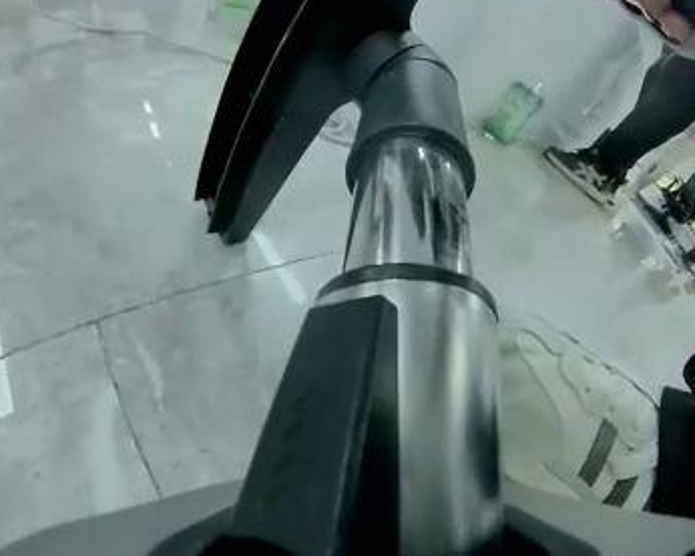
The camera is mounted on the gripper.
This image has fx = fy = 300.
How much distance separates the camera from pixel x=569, y=213?
639 millimetres.
How much distance separates the camera from pixel x=201, y=229?
204 millimetres.
How much distance separates the camera from pixel x=129, y=273?
164 millimetres.
How much distance separates the camera from pixel x=117, y=141?
228 millimetres.
How much distance separates the camera from pixel x=519, y=338?
163 millimetres.
